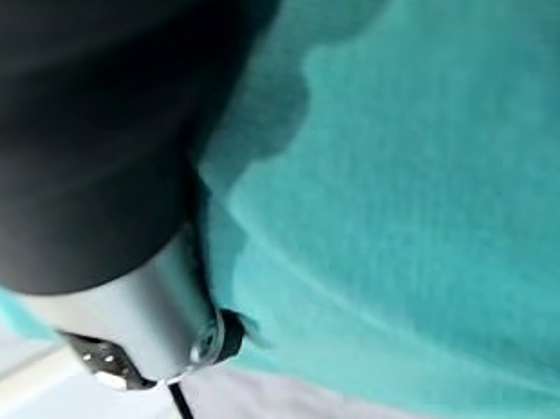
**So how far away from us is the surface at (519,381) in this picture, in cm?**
9.1 centimetres

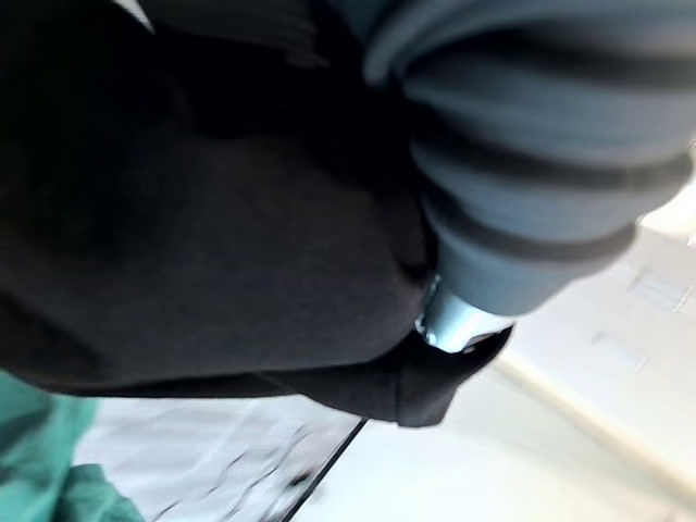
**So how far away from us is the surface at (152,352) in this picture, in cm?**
7.9 centimetres

